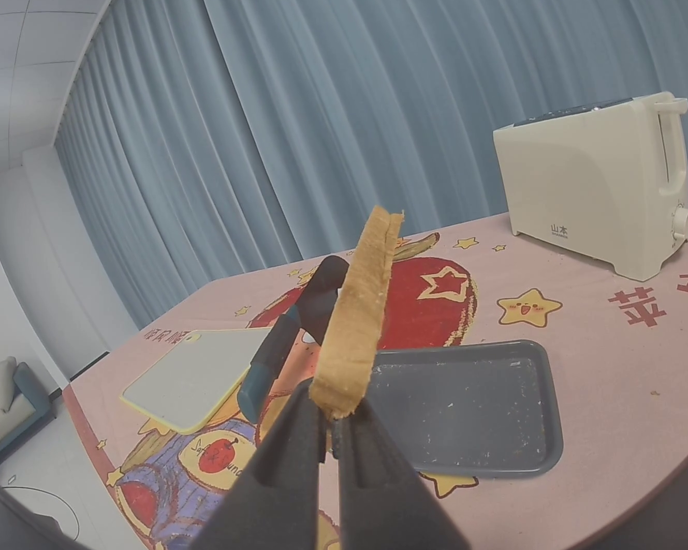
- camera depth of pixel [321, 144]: 1.02 m
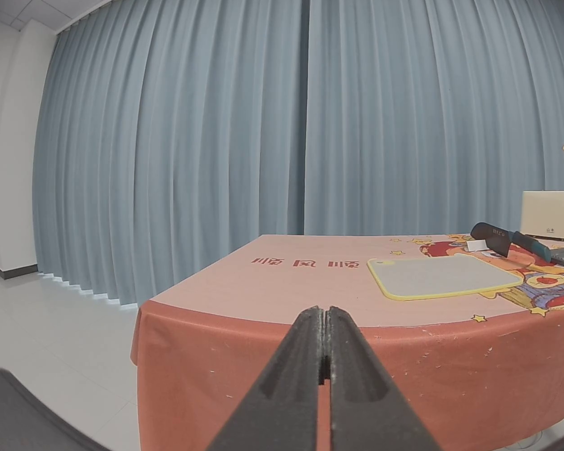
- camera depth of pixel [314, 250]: 0.61 m
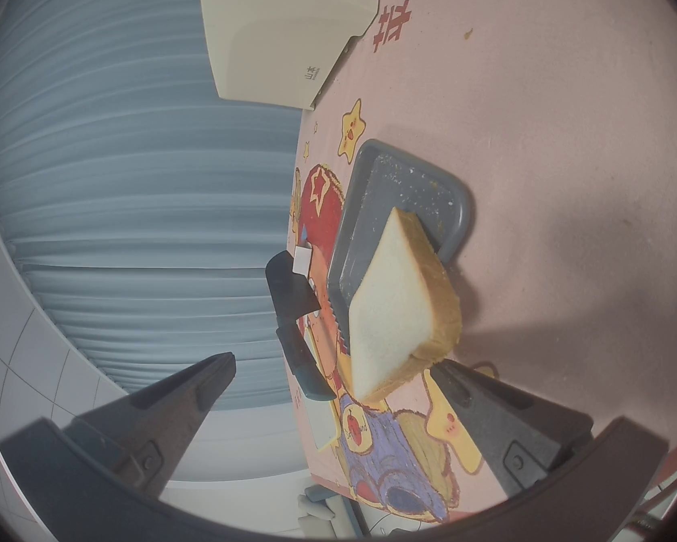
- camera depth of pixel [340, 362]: 0.24 m
